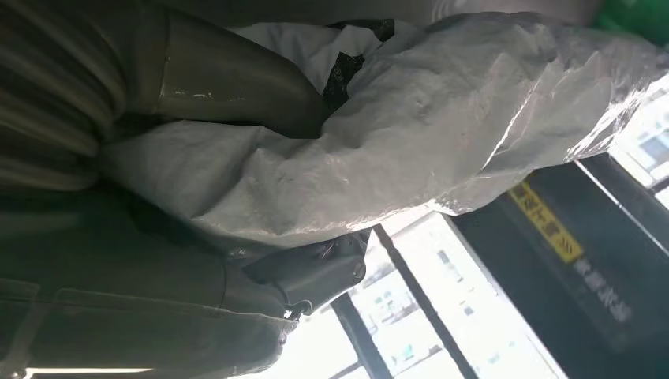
distance camera point (x=578, y=174)
In millimetres, please.
The depth is 307 millimeters.

How far from the camera would you say point (x=594, y=174) is? In millimetres, please.
About 304 millimeters from the camera.

Check whether the distance from the camera to point (x=517, y=242) is below 400 millimeters. Yes or no?
Yes

More than 200 millimeters between the camera and point (x=488, y=244)? Yes or no?
Yes

distance from camera to point (x=588, y=284)? In millimetres, please.
It's about 283 millimeters away.

Say how far point (x=578, y=174) is from point (x=652, y=208). In millimetres, please.
Around 59 millimeters.

Estimate depth: point (x=510, y=234). In millimetres, please.
About 310 millimeters from the camera.

Range to point (x=652, y=208)? In millimetres, please.
286 millimeters or so.

